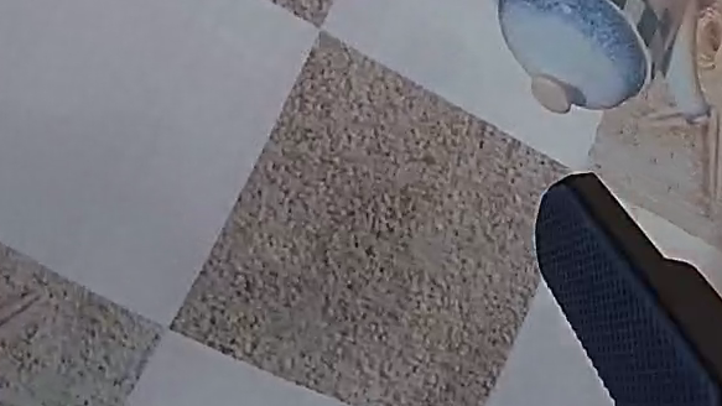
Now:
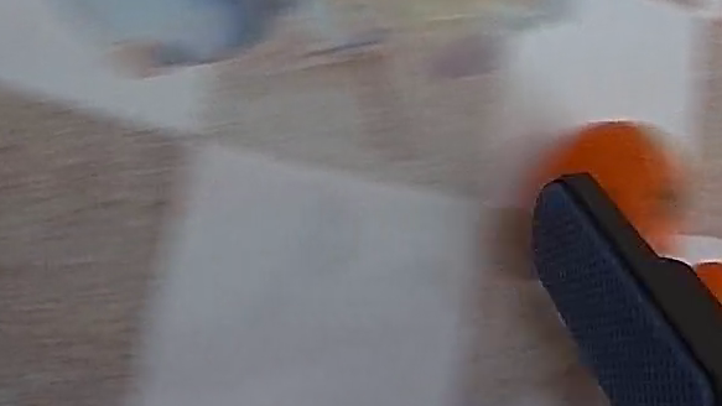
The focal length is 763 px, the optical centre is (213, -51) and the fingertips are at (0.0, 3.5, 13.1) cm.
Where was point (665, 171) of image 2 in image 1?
out of view
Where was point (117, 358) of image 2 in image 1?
[477, 365]
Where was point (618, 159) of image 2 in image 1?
out of view
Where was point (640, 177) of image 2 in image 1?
out of view
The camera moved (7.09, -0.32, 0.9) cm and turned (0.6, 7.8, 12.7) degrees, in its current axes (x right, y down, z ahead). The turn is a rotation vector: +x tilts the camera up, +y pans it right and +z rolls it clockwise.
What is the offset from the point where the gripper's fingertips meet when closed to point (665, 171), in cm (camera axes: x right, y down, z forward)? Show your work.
In image 1: out of view, so can't triangulate
Estimated depth ≈ 13.4 cm
Right of the camera ≈ 9.4 cm
Down from the camera ≈ 4.6 cm
Offset = (right, down, depth) - fingertips = (9.4, 4.6, 13.4) - (0.0, 3.5, 13.1) = (9.4, 1.1, 0.3) cm
If I closed now, would that point be between the fingertips? no
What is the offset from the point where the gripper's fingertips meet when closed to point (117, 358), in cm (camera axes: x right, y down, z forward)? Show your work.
In image 1: (477, 365)
Lens distortion: too large to triangulate
Estimated depth ≈ 12.8 cm
Right of the camera ≈ -1.8 cm
Down from the camera ≈ 7.7 cm
Offset = (right, down, depth) - fingertips = (-1.8, 7.7, 12.8) - (0.0, 3.5, 13.1) = (-1.8, 4.2, -0.3) cm
If I closed now, would that point be between the fingertips? no
